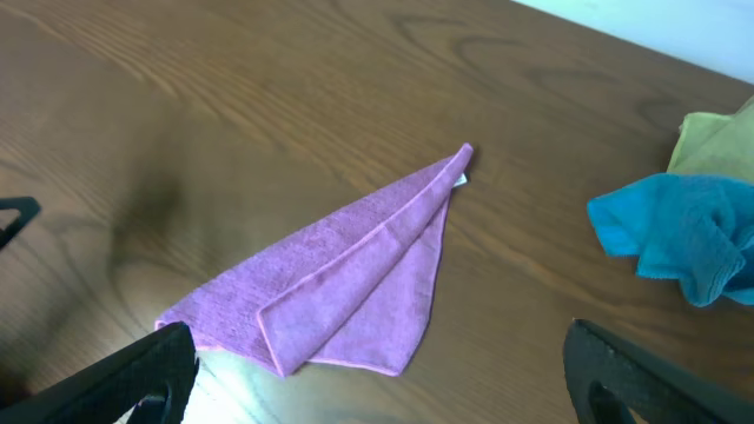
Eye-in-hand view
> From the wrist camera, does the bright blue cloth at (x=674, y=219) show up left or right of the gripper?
right
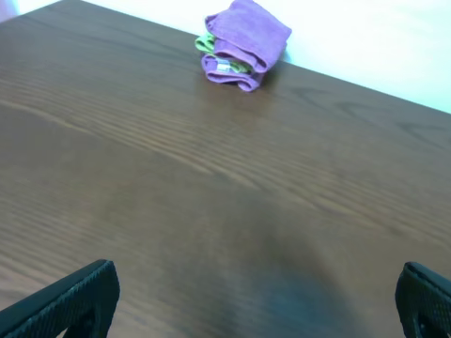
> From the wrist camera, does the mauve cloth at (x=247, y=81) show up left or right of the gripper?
left
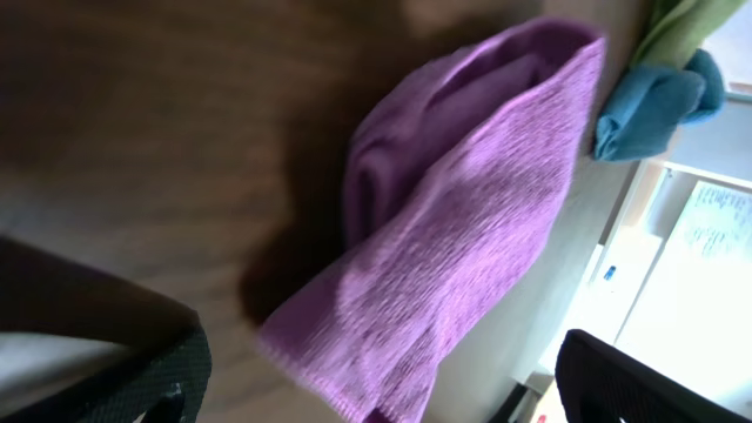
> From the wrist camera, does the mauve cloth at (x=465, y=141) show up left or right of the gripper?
right
